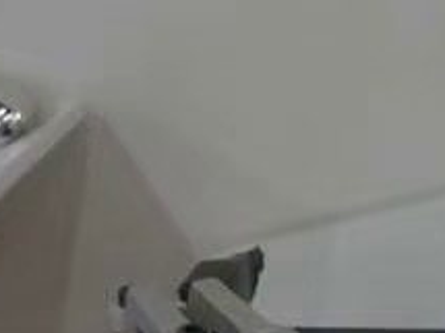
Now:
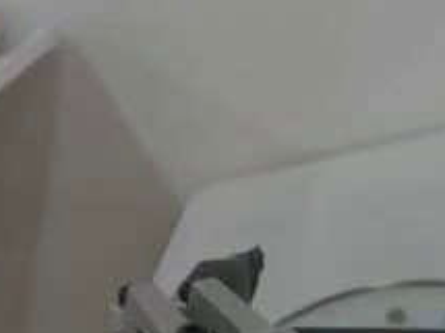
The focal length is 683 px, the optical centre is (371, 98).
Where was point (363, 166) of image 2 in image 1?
[381, 228]
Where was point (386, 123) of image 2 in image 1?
[402, 185]
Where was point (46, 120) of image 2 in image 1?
[74, 189]
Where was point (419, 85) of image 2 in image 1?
[433, 148]
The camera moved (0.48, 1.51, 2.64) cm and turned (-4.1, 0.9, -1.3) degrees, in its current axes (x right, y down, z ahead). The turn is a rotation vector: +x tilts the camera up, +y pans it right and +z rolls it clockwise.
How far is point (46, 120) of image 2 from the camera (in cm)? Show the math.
Same point in image 1: (74, 189)
Lens distortion: small
Corrected for the turn = (74, 189) rotated by (4.1, -0.9, 1.3) degrees = (62, 133)
Parallax in x = 62 - 46 = 16 px
Pixels from centre = 62 - 371 = -309 px
Depth = (focal length × move right - pixels from centre × move ahead) / parallax = (683 × 0.48 - (-309) × 2.64) / 16 = (327.84 - (-815.76)) / 16 = 1143.6 / 16 = 71.5 cm
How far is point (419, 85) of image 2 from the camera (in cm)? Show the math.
Same point in image 1: (433, 148)
Lens distortion: small
Corrected for the turn = (433, 148) rotated by (4.1, -0.9, 1.3) degrees = (421, 100)
Parallax in y = 100 - 85 = 15 px
Pixels from centre = 100 - 98 = 2 px
Depth = (focal length × move down - pixels from centre × move ahead) / parallax = (683 × 1.51 - 2 × 2.64) / 15 = (1031.33 - 5.28) / 15 = 1026.05 / 15 = 68.4 cm
